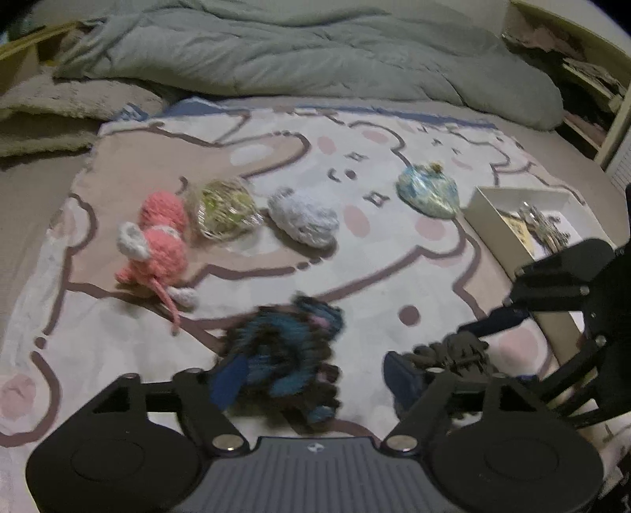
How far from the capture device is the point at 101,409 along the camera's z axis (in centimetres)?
6.8

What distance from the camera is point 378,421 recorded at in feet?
0.662

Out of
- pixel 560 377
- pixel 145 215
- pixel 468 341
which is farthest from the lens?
pixel 145 215

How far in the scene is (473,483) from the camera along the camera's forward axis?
0.140 ft

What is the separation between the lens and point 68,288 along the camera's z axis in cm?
21.9

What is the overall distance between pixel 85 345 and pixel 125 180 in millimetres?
244

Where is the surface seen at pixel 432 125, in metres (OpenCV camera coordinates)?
(0.263, -0.368, 0.553)

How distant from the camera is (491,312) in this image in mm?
193

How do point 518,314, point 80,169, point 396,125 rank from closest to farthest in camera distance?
point 518,314
point 80,169
point 396,125

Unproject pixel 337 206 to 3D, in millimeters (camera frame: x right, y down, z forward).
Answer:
(26, -97, 339)

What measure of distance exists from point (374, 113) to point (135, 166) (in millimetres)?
471

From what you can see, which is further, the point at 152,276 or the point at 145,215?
the point at 145,215

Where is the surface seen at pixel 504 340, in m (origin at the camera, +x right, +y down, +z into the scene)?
(0.192, 0.053, 0.252)

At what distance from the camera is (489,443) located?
53 mm

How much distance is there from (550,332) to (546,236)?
0.583 ft

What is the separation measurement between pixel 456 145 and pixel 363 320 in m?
0.486

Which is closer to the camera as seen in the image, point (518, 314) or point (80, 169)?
point (518, 314)

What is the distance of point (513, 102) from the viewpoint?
748 millimetres

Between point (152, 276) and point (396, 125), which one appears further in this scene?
point (396, 125)

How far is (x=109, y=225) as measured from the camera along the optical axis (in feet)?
0.924

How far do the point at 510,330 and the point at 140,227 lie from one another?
0.394m

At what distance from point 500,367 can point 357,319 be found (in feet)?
0.490

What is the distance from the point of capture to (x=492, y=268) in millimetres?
312
